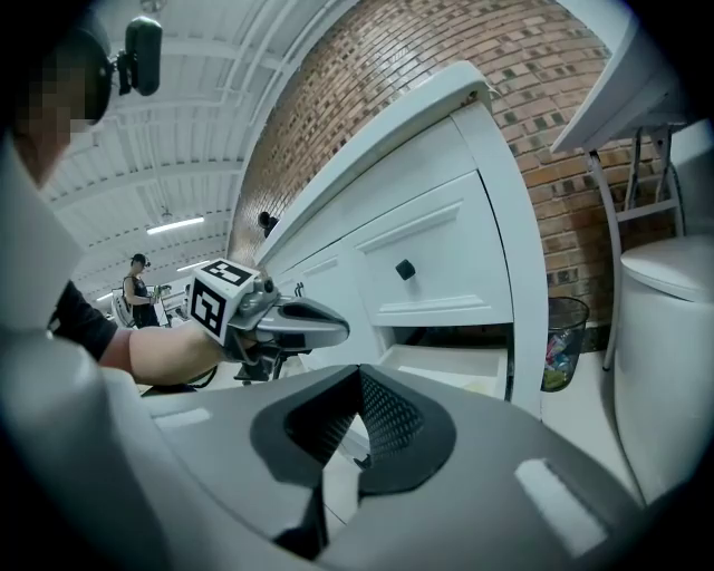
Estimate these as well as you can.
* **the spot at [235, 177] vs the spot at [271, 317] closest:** The spot at [271, 317].
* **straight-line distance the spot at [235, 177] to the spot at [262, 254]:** 2.938 m.
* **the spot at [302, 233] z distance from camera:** 0.484 m.
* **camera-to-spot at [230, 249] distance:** 3.969 m.
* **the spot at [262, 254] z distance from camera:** 0.669 m.
